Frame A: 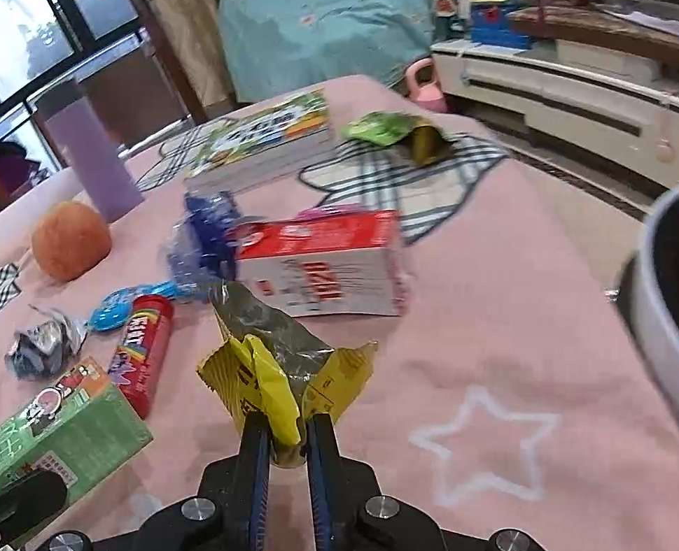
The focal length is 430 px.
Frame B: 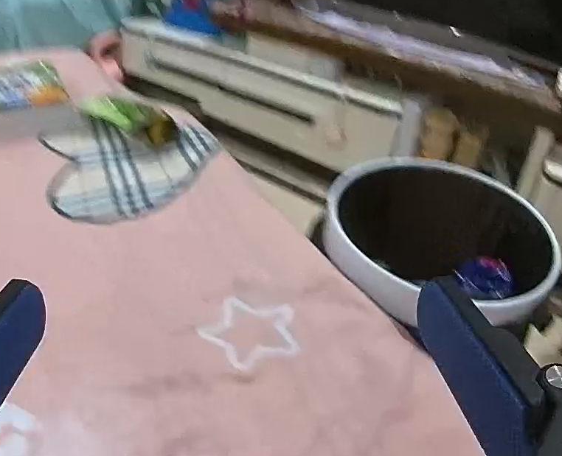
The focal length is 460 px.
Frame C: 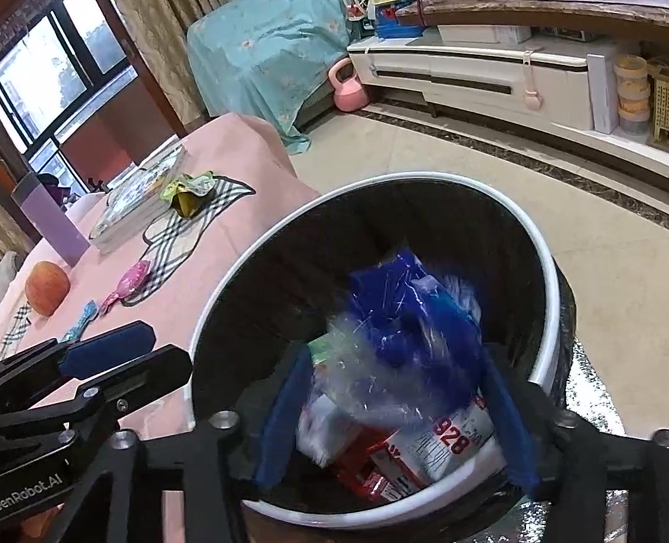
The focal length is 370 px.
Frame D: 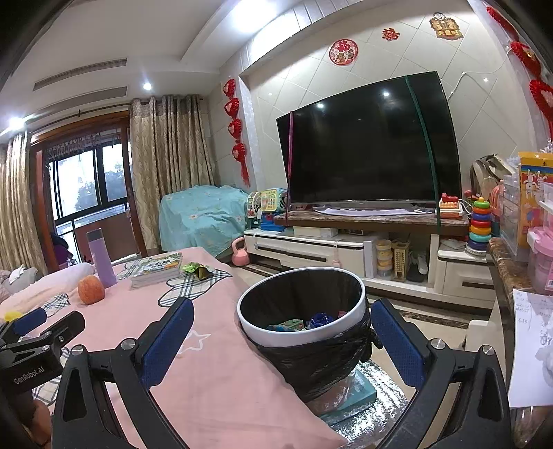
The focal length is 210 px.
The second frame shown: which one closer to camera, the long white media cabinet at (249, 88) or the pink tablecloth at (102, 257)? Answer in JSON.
{"value": "pink tablecloth"}

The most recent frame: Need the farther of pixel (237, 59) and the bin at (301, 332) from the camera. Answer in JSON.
{"value": "pixel (237, 59)"}

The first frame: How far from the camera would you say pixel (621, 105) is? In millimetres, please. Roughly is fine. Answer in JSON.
{"value_mm": 860}

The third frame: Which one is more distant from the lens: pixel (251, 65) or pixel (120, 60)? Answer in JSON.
{"value": "pixel (120, 60)"}

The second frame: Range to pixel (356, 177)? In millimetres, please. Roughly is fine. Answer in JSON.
{"value_mm": 395}

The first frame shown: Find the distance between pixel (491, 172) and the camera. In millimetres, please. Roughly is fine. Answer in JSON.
{"value_mm": 297}

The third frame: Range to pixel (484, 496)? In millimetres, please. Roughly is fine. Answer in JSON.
{"value_mm": 110}

